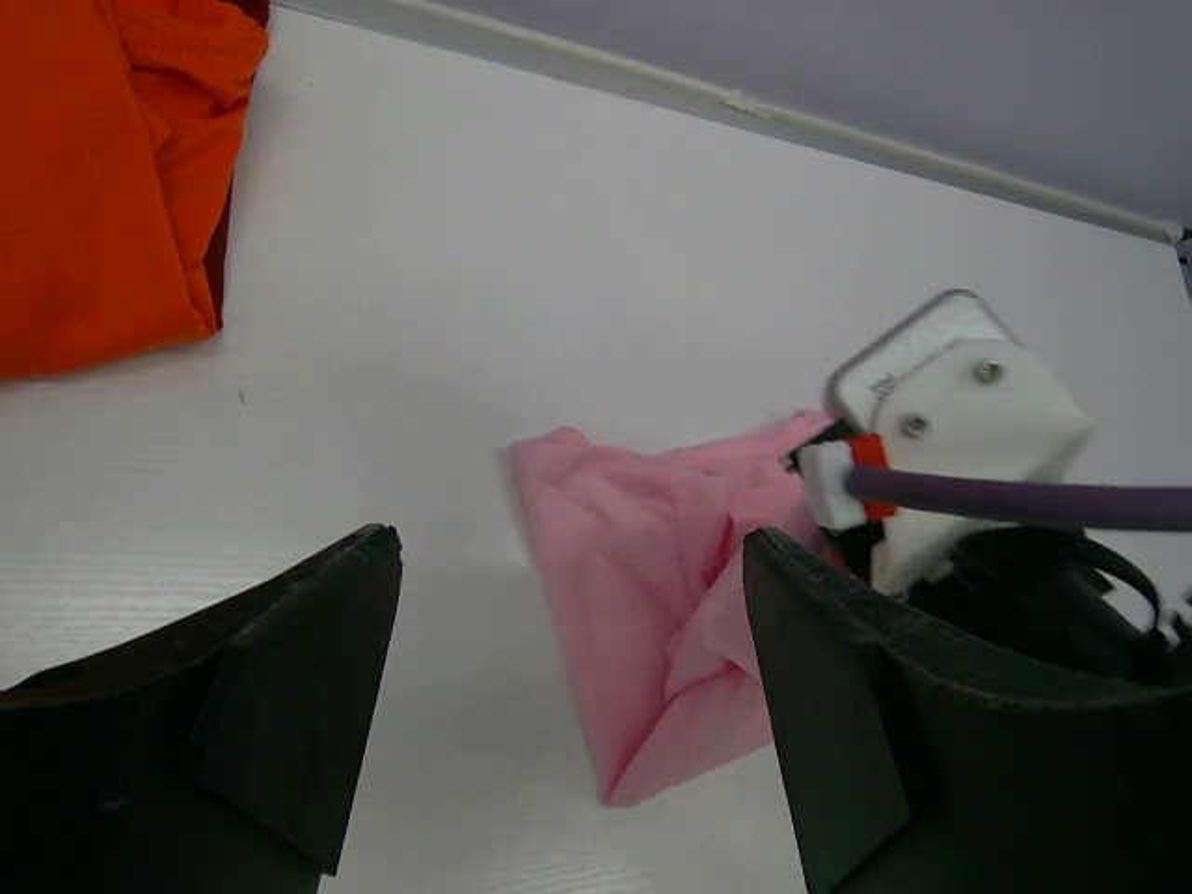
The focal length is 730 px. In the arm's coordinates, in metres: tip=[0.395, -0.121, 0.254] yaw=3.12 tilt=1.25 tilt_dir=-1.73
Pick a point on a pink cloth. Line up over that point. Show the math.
Pink cloth: pixel (636, 535)
Going straight down, the gripper lands at: (413, 639)
Gap right in the image ~ 0.118 m
Gap up in the image ~ 0.060 m
Image right, in the arm's axes = (cos(yaw), sin(yaw)) = (cos(3.12), sin(3.12)) = (-1.000, 0.022)
Image up, in the arm's axes = (-sin(yaw), cos(yaw)) = (-0.022, -1.000)
Move = gap right * image right + gap up * image up = 0.118 * (-1.000, 0.022) + 0.060 * (-0.022, -1.000) = (-0.119, -0.057) m
Target = tip + move = (0.395, -0.121) + (-0.119, -0.057) = (0.276, -0.178) m
Distance to move = sqrt((-0.119)**2 + (-0.057)**2) = 0.132 m
Lined up before the move (within 0.02 m)? 0.132 >= 0.02, so no
